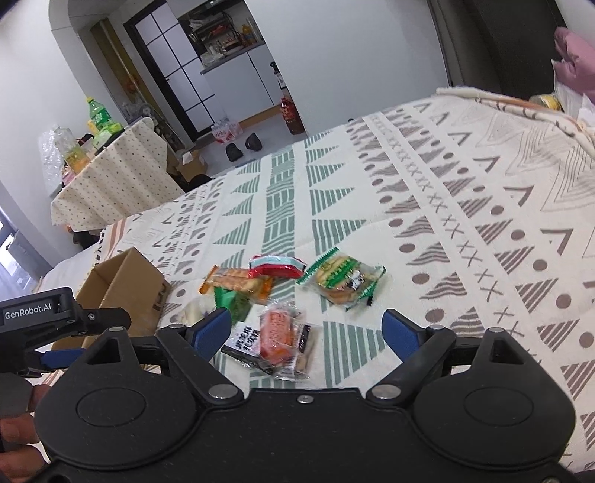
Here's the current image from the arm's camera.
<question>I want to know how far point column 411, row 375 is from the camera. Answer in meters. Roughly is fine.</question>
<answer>~0.06 m</answer>
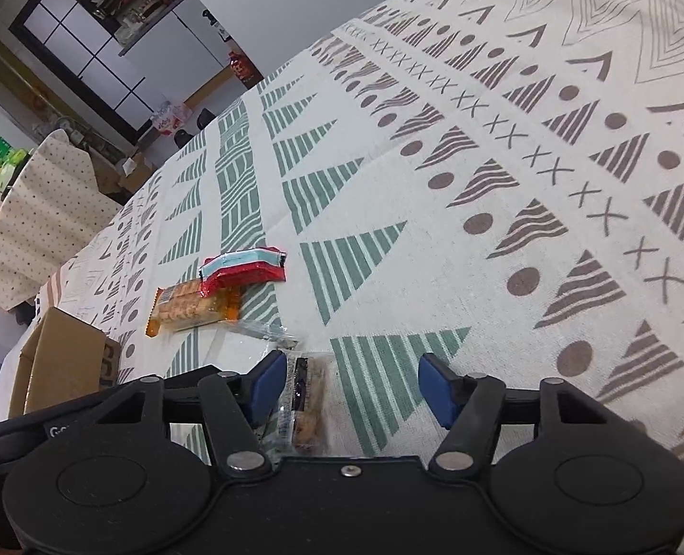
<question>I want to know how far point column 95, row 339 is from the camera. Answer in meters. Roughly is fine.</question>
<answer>~0.31 m</answer>
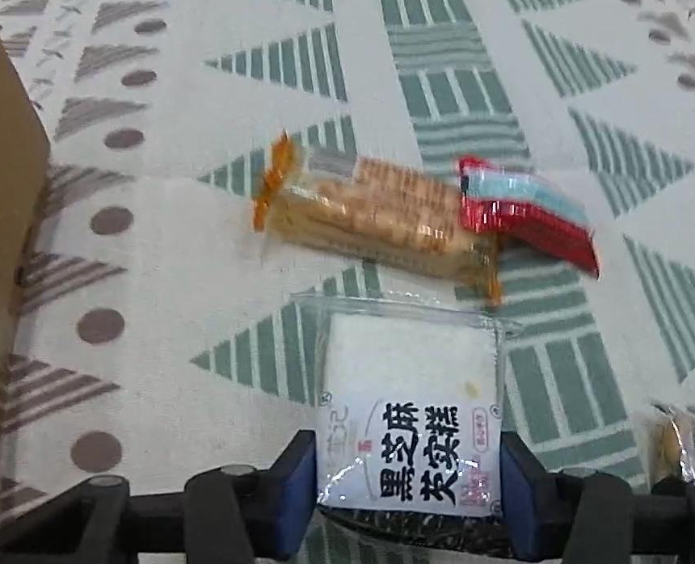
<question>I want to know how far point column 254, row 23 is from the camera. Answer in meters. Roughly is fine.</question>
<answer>~0.32 m</answer>
